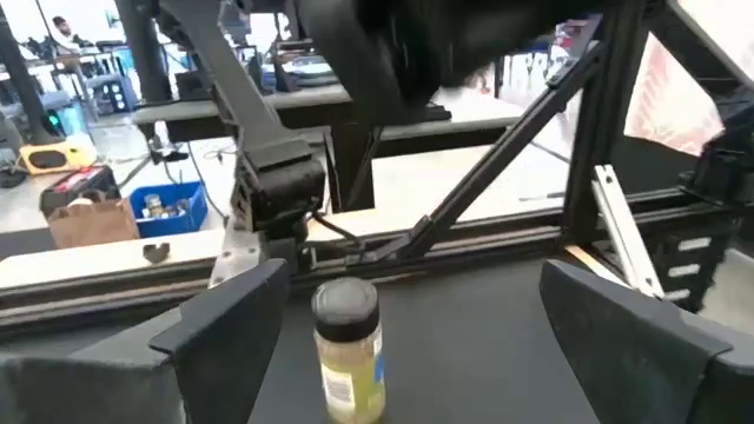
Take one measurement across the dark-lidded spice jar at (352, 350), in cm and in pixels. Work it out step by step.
True size ≈ 4.3 cm
Edge pixels: (317, 353), (382, 348)
Apparent size = √((382 - 317)² + (353 - 348)²) = 65 px
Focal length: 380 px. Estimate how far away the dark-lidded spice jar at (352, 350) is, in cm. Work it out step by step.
Distance = focal length × true size / apparent size = 380 × 4.3 / 65 = 25.1 cm
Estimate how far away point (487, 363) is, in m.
0.325
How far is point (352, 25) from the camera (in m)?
0.116
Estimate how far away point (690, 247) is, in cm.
50.9
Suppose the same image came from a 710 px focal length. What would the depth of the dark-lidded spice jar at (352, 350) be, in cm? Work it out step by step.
Distance = focal length × true size / apparent size = 710 × 4.3 / 65 = 47.0 cm
